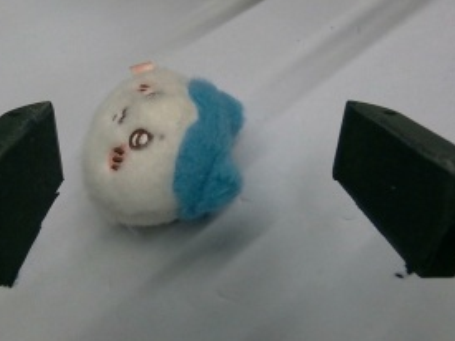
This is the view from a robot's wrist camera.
Question: gripper aperture needed for the plush toy?
Options: 21.3 centimetres | 10.4 centimetres | 5.1 centimetres | 2.5 centimetres
Answer: 5.1 centimetres

